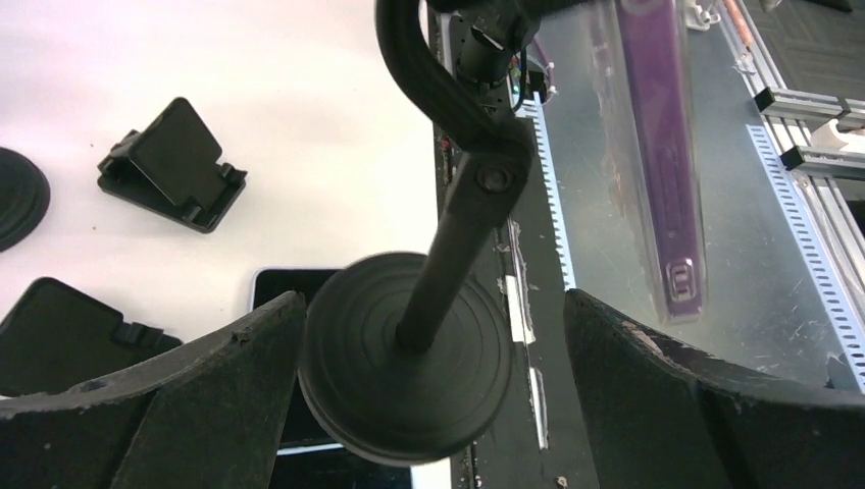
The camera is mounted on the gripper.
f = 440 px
(1) How far is the phone stand at pixel x=408, y=351 from the end effector fingertips? Give it in mm. Answer in JSON.
Solution: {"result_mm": 67}
